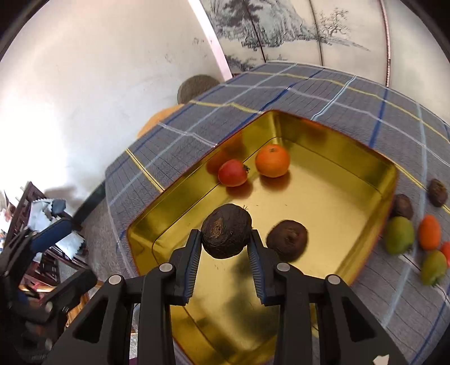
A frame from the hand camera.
- With y growing downward, would a filter keeping objects whose y is greater than the y of the dark brown fruit at (227, 228) keep the orange fruit at (272, 161)?
- No
- Ranked by vertical place in the image, with rank 1 nearest the top edge, which of the orange fruit at (272, 161) or the dark brown fruit at (227, 228) has the higher-numbered rank?
- The dark brown fruit
